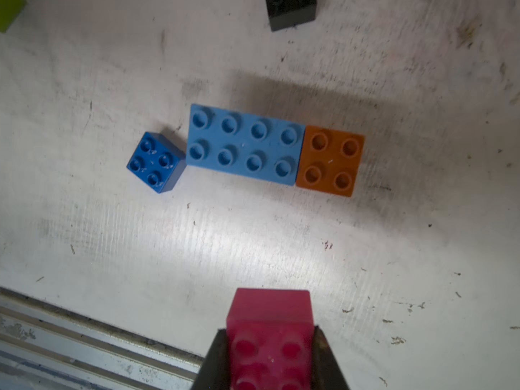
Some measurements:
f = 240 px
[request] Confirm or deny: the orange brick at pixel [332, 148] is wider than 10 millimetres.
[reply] yes
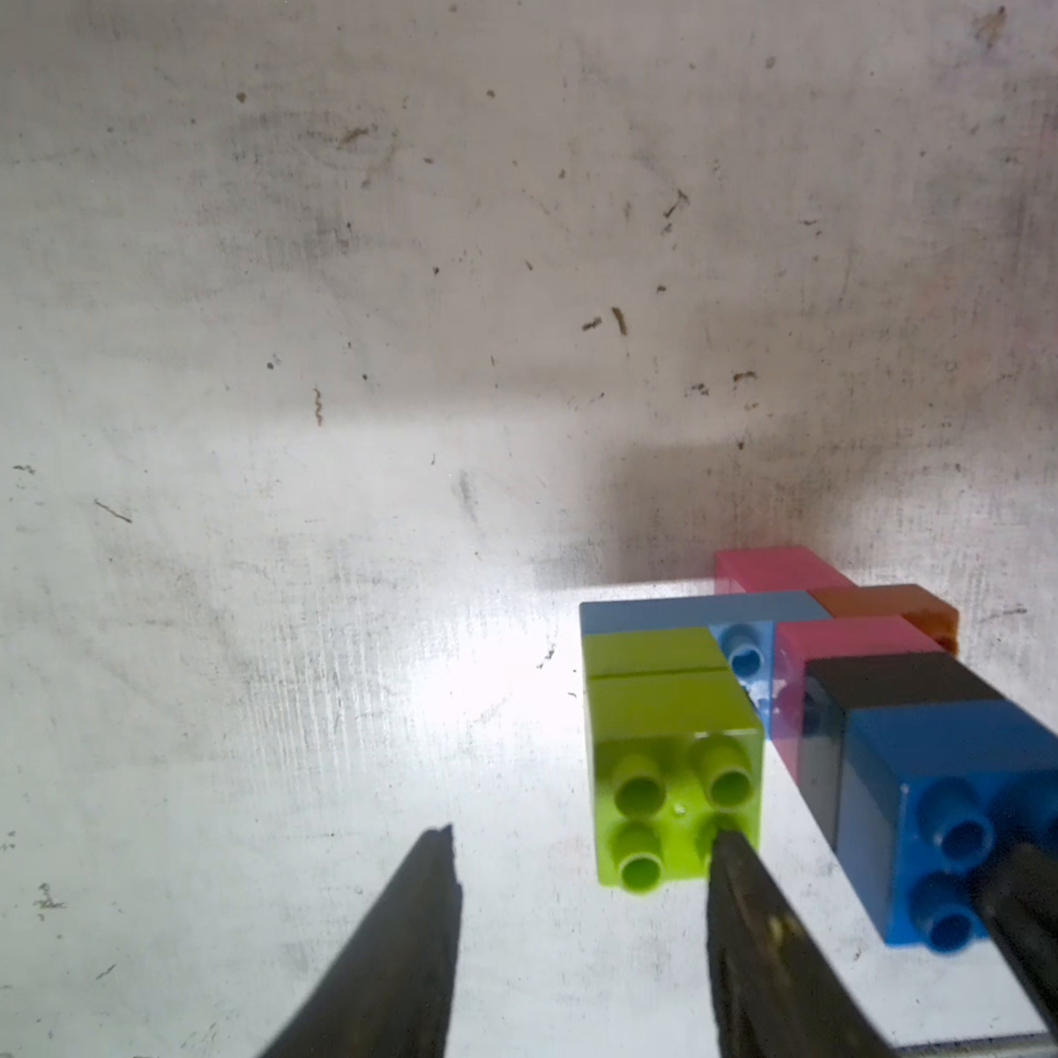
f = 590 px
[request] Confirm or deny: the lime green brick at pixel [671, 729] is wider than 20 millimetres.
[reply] yes
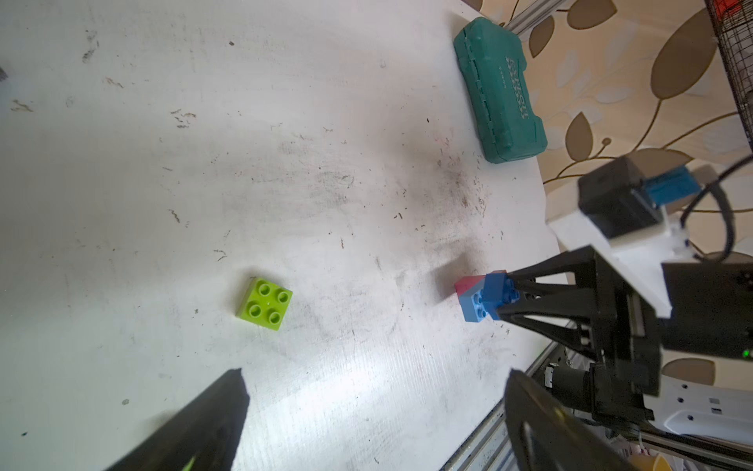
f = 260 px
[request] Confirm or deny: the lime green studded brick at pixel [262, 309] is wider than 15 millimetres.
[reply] yes
